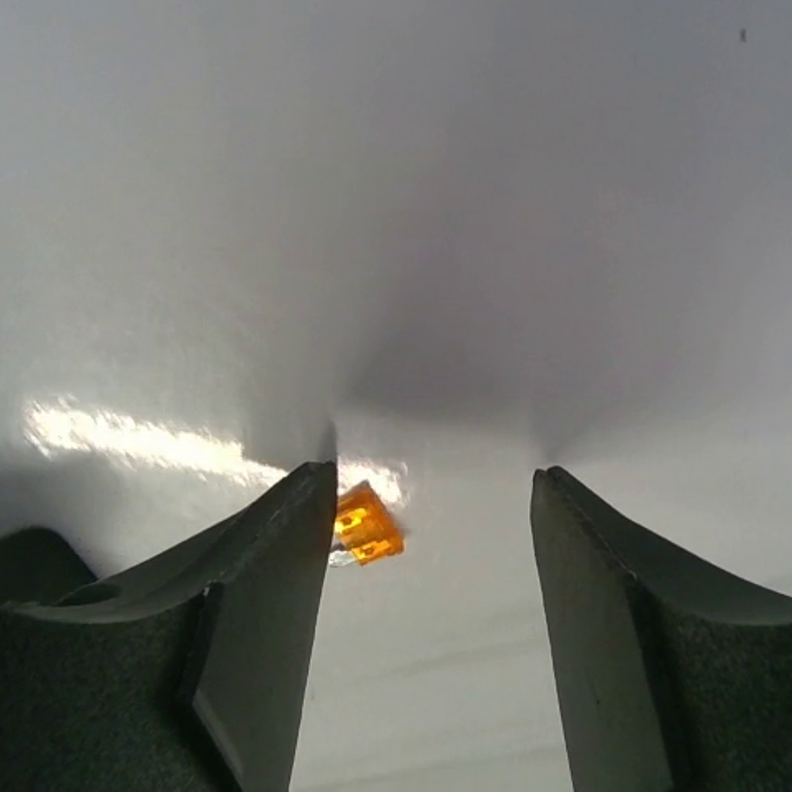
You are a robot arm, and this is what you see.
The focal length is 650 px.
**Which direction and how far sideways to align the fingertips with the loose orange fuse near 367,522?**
left by 0.5 inches

